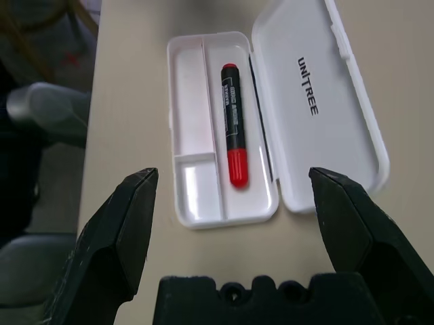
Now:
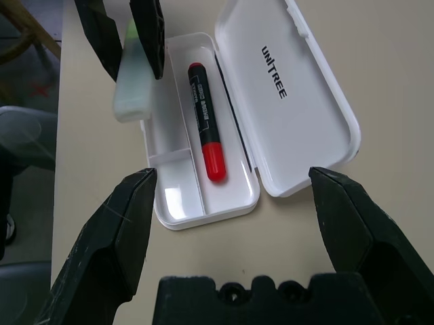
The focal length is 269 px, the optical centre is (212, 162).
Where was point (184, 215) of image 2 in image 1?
[203, 216]
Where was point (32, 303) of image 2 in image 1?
[55, 271]
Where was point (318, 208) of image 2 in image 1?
on the gripper
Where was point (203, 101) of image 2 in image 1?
[234, 105]
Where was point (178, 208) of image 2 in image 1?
[198, 208]
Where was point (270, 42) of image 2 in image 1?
[308, 55]
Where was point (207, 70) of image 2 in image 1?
[241, 72]
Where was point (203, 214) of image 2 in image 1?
[221, 217]
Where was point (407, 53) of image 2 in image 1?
out of view
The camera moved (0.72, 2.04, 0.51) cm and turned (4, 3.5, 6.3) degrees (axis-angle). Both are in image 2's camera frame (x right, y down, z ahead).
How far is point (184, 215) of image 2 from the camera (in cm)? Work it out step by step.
Same point in image 1: (203, 216)
Lens distortion: small
With the camera's turn undone = (203, 216) rotated by (-4, -3.5, -6.3) degrees = (193, 238)
Parallax in y = 238 - 215 = 23 px
Pixels from centre = 238 - 162 = 76 px
Depth = (focal length * move down - pixels from centre * move ahead) / parallax = (269 * 2.04 - 76 * 0.51) / 23 = (548.76 - 38.76) / 23 = 510 / 23 = 22.2 cm
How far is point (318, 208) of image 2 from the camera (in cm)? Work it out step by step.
Same point in image 1: it moves with the camera, so can't triangulate
Depth ≈ 11.4 cm
